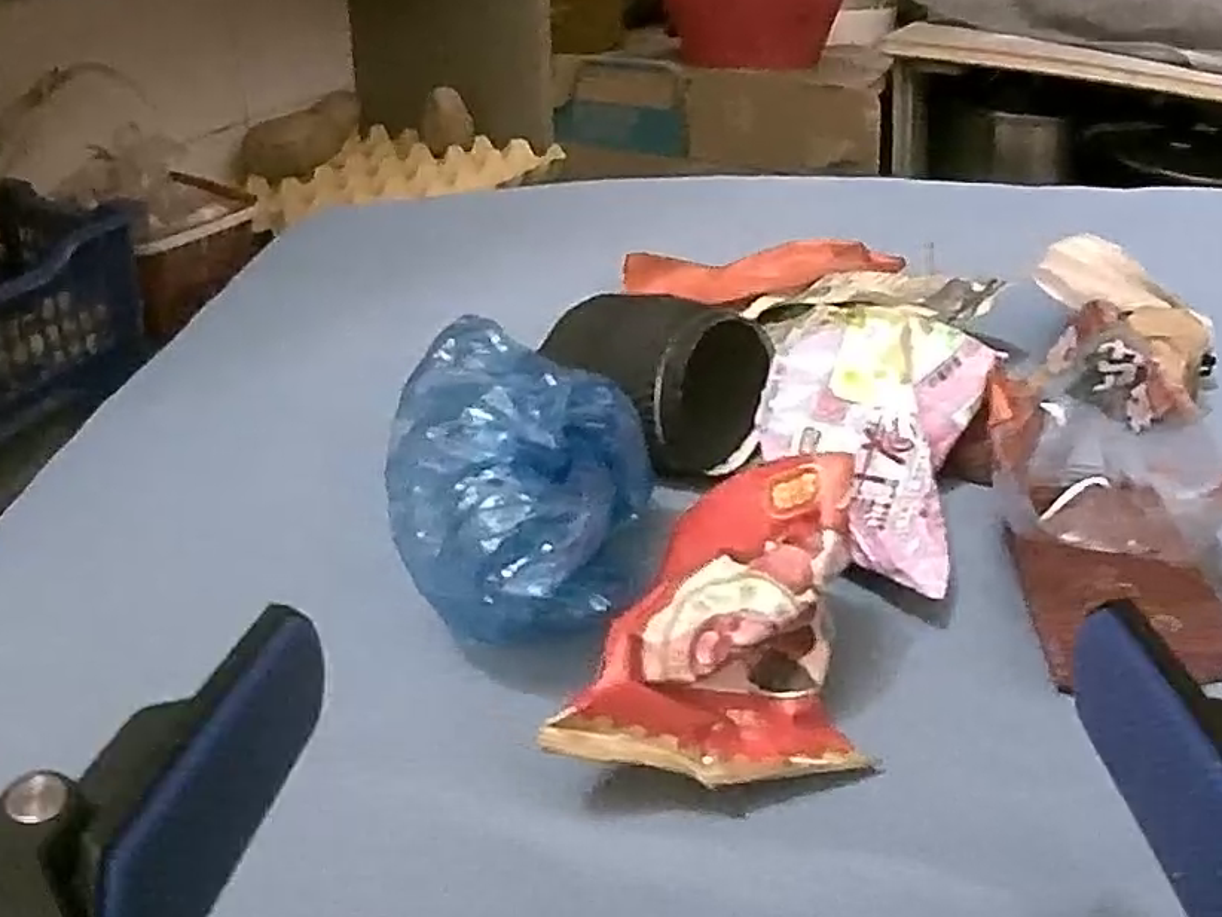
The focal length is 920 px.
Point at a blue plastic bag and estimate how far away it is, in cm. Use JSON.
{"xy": [521, 479], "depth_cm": 22.3}
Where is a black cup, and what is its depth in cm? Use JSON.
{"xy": [693, 364], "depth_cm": 30.7}
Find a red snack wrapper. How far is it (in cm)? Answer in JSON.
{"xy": [709, 674], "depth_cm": 19.4}
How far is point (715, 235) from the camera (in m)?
0.53
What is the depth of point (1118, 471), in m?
0.25
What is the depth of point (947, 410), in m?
0.30
